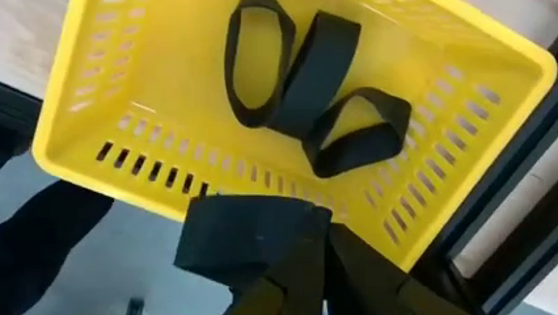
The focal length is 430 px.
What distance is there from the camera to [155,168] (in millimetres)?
179

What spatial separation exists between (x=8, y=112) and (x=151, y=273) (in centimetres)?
101.6

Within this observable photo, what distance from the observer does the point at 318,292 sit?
0.223 ft

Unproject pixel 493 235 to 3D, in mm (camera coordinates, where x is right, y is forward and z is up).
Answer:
(124, 243, -45)

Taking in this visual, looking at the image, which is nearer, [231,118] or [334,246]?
[334,246]

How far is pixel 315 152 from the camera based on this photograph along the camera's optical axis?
19.8cm

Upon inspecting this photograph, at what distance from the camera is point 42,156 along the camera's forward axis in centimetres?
14.8

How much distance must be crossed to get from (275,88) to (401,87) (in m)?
0.063

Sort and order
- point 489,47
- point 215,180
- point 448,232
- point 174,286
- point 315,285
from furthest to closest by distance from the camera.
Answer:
point 174,286, point 448,232, point 215,180, point 489,47, point 315,285

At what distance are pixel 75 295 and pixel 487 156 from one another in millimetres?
1251

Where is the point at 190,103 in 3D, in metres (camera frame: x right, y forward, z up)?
(-0.041, 0.200, 0.025)

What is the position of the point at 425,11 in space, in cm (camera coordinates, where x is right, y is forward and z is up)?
(5.1, 14.7, 5.0)

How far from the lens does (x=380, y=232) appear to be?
19.7 cm

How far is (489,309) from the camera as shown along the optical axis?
247 millimetres

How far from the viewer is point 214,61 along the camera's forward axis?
192mm

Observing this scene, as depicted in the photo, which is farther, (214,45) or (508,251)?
(508,251)

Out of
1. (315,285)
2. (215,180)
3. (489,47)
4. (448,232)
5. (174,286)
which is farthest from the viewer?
(174,286)

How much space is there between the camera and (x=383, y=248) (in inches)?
7.55

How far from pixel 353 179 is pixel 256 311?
0.162m

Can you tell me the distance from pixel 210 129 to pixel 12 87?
0.093 metres

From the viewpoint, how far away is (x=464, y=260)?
249mm

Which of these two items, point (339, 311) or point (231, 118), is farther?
point (231, 118)

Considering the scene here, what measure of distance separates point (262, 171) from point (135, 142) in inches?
2.41
